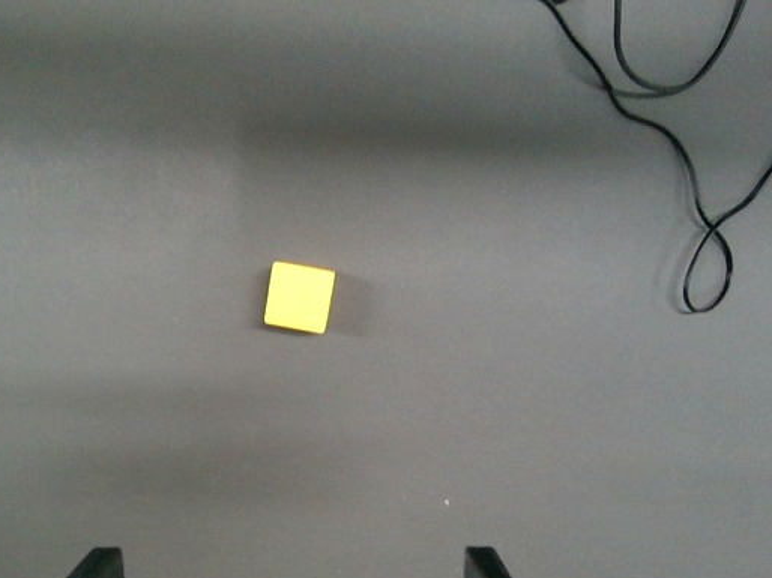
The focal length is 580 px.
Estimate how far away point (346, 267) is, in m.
0.509
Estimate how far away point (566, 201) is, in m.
0.492
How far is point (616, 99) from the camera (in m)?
0.476
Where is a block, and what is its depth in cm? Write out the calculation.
Pixel: (302, 289)
Edges: (267, 292), (331, 303)
Apparent span = sqrt((331 - 267)^2 + (303 - 292)^2) = 65 px
Real span ≈ 5.2 cm
Distance from the camera = focal length * real span / apparent span = 580 * 5.2 / 65 = 46.4 cm
